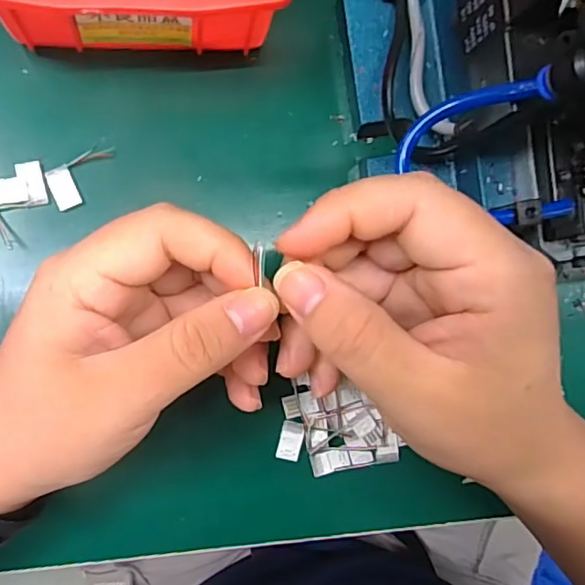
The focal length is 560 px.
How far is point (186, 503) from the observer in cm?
28.1

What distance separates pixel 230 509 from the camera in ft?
0.939

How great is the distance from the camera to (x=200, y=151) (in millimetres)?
290

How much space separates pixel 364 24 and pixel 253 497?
241 millimetres

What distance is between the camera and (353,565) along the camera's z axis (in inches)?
17.18

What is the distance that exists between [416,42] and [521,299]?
0.160 meters

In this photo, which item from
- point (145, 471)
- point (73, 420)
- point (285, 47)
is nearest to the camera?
point (73, 420)

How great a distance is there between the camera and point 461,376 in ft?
0.594

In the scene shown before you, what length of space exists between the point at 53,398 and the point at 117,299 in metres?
0.040

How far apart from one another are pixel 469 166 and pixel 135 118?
0.537 ft

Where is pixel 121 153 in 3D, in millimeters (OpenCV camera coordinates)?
(-86, -69, 284)

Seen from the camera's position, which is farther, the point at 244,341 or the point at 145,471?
the point at 145,471

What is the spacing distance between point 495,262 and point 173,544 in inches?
8.30

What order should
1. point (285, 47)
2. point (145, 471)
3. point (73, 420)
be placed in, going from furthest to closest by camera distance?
point (285, 47)
point (145, 471)
point (73, 420)

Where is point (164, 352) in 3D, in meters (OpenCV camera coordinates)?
(-0.042, 0.020, 0.179)

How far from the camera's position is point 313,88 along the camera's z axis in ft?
0.999

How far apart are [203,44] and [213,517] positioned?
0.772 ft

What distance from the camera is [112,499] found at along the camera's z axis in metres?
0.266

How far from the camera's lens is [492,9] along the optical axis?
231mm

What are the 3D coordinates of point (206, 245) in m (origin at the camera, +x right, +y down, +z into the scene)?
(-0.029, -0.015, 0.190)

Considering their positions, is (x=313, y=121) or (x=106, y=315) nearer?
(x=106, y=315)

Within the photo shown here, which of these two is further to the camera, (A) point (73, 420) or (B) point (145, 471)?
(B) point (145, 471)

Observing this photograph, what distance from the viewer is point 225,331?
0.611 ft
